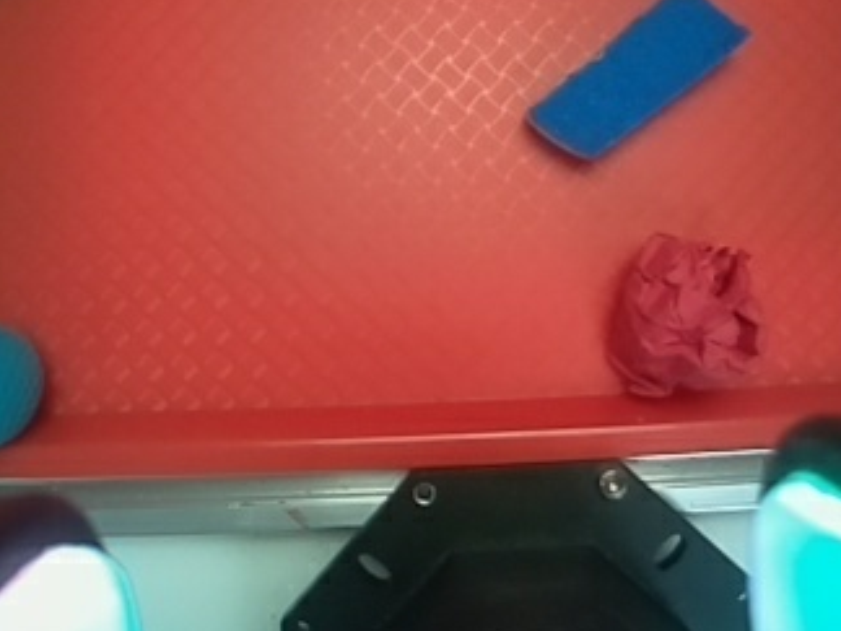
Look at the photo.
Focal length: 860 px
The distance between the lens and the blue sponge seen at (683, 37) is 28 centimeters.
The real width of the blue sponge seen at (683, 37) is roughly 3 centimeters.
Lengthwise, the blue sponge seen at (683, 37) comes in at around 7 centimeters.
